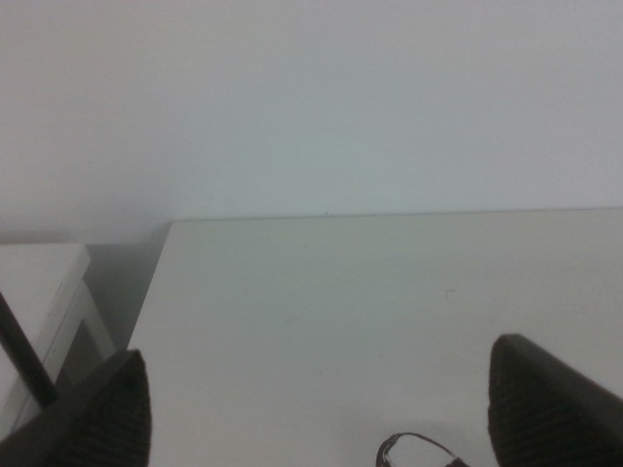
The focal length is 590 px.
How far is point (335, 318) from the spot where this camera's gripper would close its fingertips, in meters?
0.412

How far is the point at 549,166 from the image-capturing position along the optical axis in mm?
583

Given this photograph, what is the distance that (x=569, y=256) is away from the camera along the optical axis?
0.560 metres

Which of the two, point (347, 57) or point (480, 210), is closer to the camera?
point (347, 57)

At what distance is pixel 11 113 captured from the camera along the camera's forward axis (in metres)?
0.595

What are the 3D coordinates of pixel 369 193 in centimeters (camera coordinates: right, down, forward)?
(6.1, -4.2, 62.2)

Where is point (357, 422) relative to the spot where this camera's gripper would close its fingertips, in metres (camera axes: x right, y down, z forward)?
(0.031, 0.113, 0.323)

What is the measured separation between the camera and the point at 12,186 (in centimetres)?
65.5

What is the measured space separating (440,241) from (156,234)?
324mm

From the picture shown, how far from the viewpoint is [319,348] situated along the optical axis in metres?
0.502

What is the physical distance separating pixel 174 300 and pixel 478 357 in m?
0.284

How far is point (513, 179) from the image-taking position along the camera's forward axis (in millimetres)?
597

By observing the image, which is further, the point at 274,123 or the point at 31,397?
the point at 274,123

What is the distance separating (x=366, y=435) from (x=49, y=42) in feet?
1.452

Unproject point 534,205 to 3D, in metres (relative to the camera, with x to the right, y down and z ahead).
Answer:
(0.232, -0.029, 0.615)

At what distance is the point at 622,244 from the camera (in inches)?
22.20

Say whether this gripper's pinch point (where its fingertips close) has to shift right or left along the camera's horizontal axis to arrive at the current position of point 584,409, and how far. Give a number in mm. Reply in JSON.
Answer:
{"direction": "right", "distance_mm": 36}

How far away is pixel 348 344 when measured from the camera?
50.1 cm

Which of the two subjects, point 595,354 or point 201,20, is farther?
point 201,20

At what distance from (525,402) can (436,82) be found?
474mm

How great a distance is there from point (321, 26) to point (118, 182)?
280mm

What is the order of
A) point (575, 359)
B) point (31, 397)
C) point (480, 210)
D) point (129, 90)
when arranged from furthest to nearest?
point (480, 210)
point (129, 90)
point (31, 397)
point (575, 359)

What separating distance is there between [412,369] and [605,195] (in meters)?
0.290

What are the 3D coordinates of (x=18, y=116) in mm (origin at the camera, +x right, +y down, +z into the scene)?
(-295, -119, 596)

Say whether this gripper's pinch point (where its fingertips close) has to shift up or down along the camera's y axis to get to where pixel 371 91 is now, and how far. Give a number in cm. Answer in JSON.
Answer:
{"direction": "up", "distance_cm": 16.2}

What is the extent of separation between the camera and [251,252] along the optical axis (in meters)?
0.612

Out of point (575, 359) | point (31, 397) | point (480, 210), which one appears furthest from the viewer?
point (480, 210)
